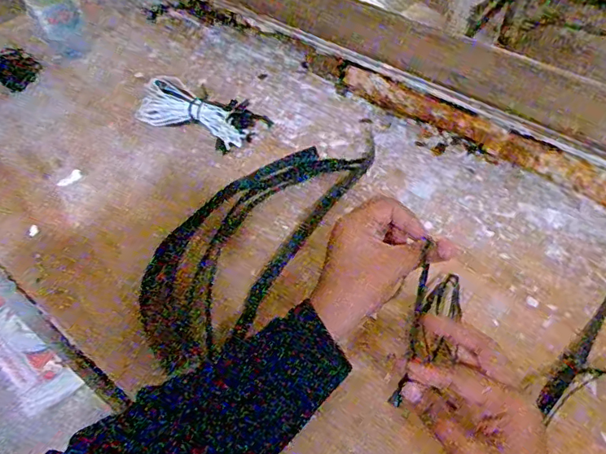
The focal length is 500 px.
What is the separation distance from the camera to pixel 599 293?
1.548ft

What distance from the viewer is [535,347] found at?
44.5cm

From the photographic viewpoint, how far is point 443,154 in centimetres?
60.2

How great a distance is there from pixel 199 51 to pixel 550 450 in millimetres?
671

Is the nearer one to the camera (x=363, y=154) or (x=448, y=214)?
(x=448, y=214)

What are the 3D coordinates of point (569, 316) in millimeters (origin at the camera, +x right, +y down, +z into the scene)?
(246, 82, 460)

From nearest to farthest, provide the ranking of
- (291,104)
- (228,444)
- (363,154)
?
(228,444) → (363,154) → (291,104)

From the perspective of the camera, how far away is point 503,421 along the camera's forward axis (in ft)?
1.320

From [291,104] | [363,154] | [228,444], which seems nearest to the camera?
[228,444]

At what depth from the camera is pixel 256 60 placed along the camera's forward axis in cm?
73.2

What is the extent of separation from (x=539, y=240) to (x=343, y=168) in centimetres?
22.4

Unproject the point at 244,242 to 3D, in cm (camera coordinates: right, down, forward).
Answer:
(-6.2, 1.6, 52.9)

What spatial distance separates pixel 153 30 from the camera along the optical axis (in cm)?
82.5

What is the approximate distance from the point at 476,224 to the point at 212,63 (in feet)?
1.458

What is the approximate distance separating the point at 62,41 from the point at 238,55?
277mm

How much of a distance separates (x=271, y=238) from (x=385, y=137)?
0.207 m

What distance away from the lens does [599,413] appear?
0.407m

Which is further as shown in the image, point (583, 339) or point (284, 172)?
point (284, 172)

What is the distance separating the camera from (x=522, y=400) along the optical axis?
0.415m

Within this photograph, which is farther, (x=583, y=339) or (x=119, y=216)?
(x=119, y=216)

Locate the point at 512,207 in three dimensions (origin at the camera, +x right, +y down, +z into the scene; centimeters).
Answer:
(23.0, -2.2, 54.6)

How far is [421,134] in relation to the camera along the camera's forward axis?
618mm

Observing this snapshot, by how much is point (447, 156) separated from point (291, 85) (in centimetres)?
23.9
